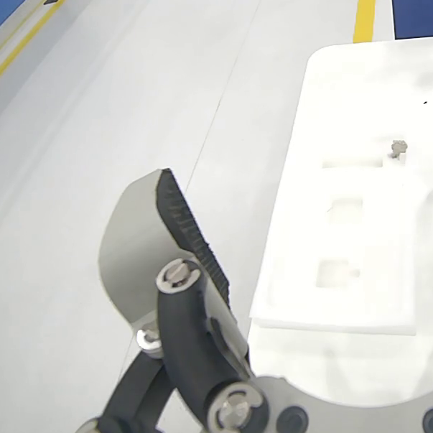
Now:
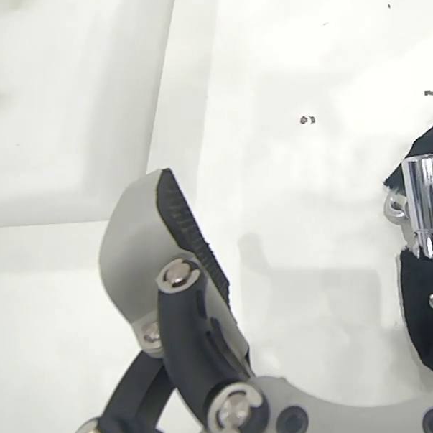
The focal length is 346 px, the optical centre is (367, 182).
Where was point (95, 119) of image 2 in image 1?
[405, 291]
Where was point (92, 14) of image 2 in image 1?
[389, 233]
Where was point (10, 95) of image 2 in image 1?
[352, 270]
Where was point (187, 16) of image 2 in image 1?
[419, 226]
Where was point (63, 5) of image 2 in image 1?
[369, 224]
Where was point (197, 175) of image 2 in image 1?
out of view
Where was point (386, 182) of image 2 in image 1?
out of view
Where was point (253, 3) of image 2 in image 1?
out of view
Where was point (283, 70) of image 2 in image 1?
out of view
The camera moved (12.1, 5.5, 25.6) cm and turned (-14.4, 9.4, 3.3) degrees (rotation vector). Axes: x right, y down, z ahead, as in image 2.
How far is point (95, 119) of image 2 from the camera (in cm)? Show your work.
In image 1: (405, 291)
Lens distortion: too large to triangulate
Depth by eye ≈ 17.2 cm
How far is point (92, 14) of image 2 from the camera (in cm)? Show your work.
In image 1: (389, 233)
Lens distortion: too large to triangulate
Depth by eye ≈ 20.0 cm
